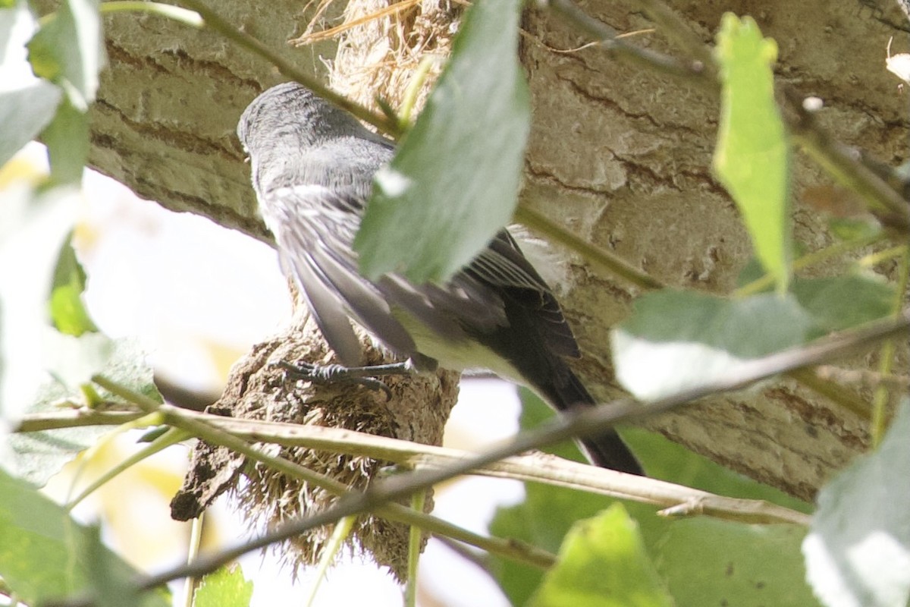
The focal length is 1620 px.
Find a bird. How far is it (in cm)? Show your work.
Position in the image: (390, 306)
Endpoints: (240, 126), (641, 467)
Size in the image = √((641 - 240)² + (467 - 126)²) = 526 px
Real size ≈ 13.0 cm
Distance from the camera = focal length × real size / size in the image = 1620 × 13.0 / 526 = 40.0 cm
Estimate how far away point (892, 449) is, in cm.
21.7
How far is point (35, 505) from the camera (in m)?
0.233
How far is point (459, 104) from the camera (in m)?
0.227
